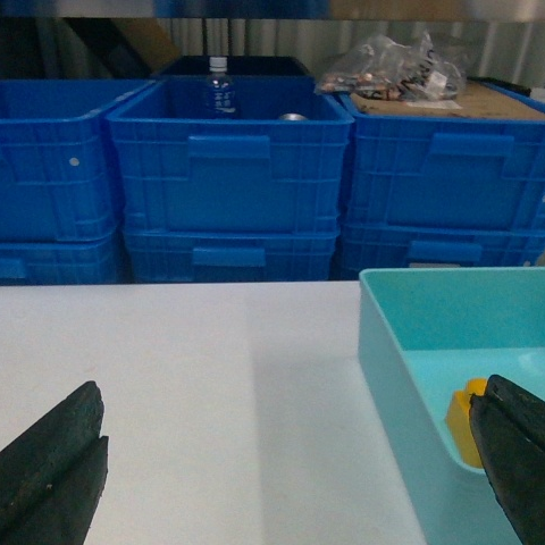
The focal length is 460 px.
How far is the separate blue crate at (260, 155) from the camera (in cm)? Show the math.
True size: about 28.8 cm
Edges: (120, 152), (342, 157)
Size in pixels = sqrt((342 - 120)^2 + (157 - 152)^2) = 222 px
Distance from the camera = focal length * true size / size in pixels = 460 * 28.8 / 222 = 59.7 cm
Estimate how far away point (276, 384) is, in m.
0.459
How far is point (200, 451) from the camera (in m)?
0.388
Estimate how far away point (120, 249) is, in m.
0.673
